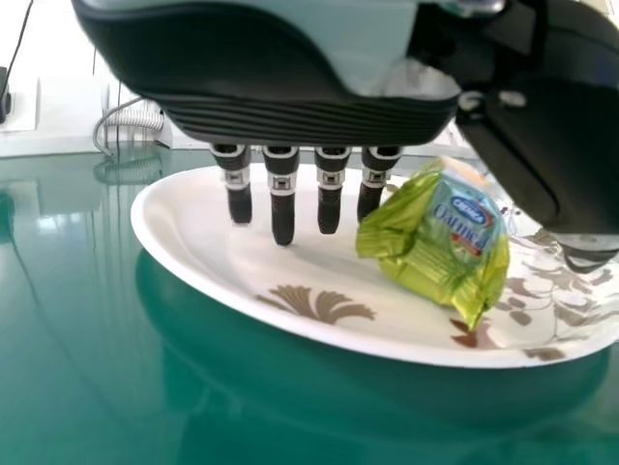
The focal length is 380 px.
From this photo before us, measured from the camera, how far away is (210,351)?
0.346ft

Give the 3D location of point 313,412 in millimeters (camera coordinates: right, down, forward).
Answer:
(-1, 50, 90)

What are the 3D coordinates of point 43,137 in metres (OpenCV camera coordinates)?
(-0.274, -0.085, 0.304)

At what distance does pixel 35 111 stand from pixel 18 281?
0.963 feet

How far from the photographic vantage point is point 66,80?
0.345m

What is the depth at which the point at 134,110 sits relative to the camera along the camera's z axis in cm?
40.1

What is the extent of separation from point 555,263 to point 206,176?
234 millimetres

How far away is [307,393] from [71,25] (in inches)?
19.16

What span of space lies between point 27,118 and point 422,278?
0.389 meters

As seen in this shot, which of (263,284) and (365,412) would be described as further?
(263,284)

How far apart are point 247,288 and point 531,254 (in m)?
0.191

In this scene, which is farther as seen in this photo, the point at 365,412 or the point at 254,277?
the point at 254,277

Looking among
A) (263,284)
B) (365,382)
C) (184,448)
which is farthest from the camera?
(263,284)

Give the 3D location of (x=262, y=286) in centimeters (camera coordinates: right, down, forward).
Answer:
(-2.1, 2.4, 14.1)

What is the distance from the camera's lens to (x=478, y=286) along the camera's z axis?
0.132 m

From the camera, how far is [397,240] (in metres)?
0.145

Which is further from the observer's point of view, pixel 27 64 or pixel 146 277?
pixel 27 64

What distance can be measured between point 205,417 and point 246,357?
0.027 meters

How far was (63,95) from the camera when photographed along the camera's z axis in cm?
33.6

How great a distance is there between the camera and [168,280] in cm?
13.9

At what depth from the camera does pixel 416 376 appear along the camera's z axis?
11.0cm

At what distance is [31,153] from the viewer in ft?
0.982

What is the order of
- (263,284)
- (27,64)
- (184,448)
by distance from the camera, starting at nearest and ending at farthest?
1. (184,448)
2. (263,284)
3. (27,64)
